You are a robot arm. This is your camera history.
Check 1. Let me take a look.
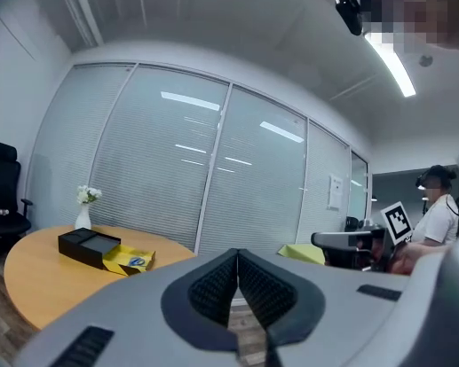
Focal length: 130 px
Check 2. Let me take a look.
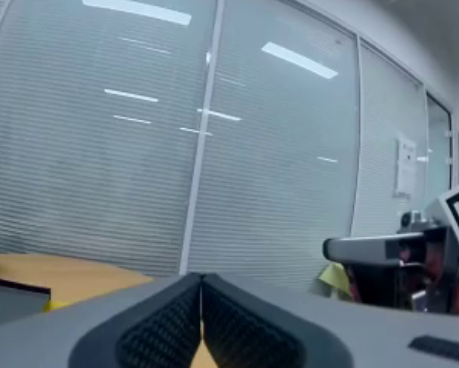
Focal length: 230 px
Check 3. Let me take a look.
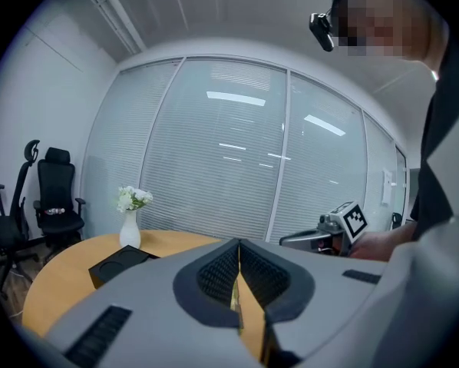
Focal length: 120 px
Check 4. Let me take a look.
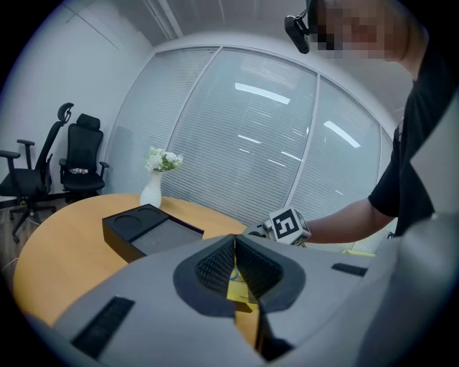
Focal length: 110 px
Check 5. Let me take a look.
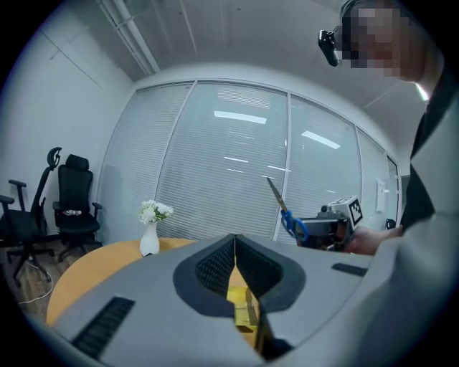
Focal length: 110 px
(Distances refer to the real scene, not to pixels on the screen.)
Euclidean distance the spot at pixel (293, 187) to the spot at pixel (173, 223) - 1080 mm.
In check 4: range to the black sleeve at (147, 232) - 254 mm.
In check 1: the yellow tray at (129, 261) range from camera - 500 mm.
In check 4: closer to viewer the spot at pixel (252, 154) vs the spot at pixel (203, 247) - The spot at pixel (203, 247).
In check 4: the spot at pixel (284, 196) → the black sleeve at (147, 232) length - 848 mm.
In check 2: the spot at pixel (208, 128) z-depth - 1088 mm.
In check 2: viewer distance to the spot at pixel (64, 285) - 614 mm.
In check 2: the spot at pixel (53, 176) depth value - 818 mm.
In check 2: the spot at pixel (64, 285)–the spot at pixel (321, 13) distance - 2084 mm.
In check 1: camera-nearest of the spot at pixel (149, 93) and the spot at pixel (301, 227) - The spot at pixel (149, 93).
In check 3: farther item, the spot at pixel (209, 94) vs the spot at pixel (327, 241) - The spot at pixel (209, 94).
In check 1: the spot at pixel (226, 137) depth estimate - 1268 mm.
